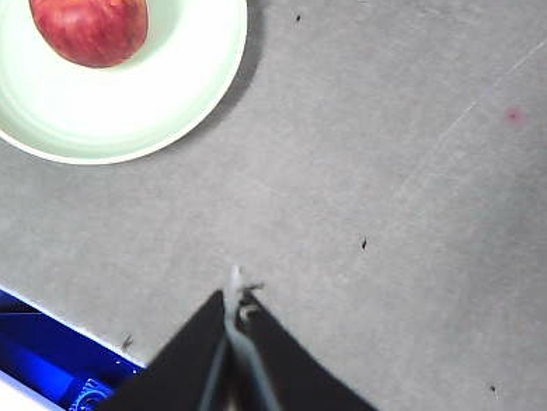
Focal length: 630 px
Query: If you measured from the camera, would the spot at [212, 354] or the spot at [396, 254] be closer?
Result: the spot at [212, 354]
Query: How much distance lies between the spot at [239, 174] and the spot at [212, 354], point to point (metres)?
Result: ~0.322 m
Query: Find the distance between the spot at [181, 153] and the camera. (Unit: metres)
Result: ~0.421 m
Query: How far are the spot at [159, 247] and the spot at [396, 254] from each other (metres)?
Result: ~0.152 m
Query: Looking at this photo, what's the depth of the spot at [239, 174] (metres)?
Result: ~0.419 m
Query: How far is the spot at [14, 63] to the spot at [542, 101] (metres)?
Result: ~0.357 m
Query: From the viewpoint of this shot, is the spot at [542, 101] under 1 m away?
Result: yes
